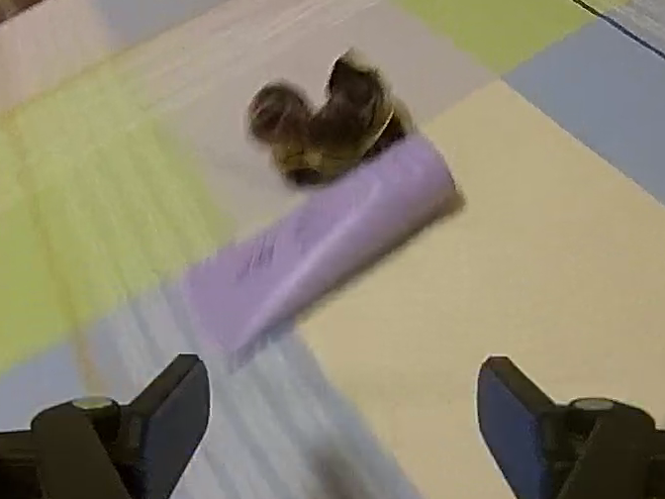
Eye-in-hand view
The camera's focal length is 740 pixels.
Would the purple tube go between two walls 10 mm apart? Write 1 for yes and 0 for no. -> 0
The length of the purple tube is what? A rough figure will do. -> around 111 mm
